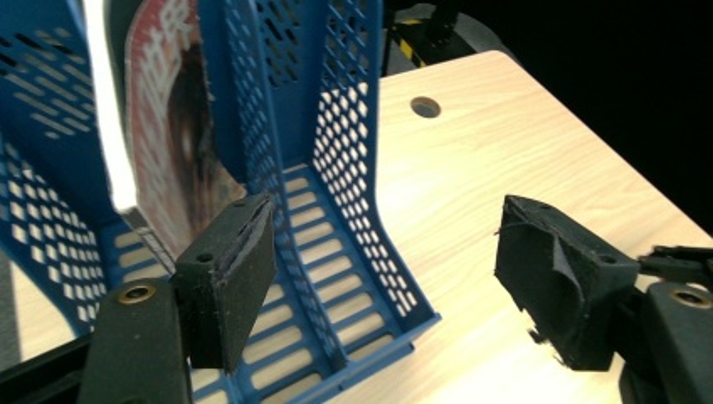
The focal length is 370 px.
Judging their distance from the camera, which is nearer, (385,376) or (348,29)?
(348,29)

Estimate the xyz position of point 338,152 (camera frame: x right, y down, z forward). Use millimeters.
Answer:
(-18, -52, 381)

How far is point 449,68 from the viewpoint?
657 mm

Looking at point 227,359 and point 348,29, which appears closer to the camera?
point 227,359

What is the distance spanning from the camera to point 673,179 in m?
1.120

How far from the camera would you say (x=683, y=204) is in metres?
1.119

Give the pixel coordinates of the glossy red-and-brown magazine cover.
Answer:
(172, 127)

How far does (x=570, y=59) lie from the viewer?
132.6 cm

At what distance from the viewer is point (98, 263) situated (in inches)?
13.55

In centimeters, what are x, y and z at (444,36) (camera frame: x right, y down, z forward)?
(41.2, -77.3, 169.3)

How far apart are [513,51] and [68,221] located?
171.1 cm

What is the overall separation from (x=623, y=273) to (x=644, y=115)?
4.587 ft

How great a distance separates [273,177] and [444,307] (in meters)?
0.239

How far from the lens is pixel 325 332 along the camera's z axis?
317 millimetres

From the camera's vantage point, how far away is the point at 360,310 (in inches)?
15.26

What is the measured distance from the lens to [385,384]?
35.2 cm

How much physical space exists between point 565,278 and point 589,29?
1.504m

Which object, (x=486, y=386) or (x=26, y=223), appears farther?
(x=486, y=386)
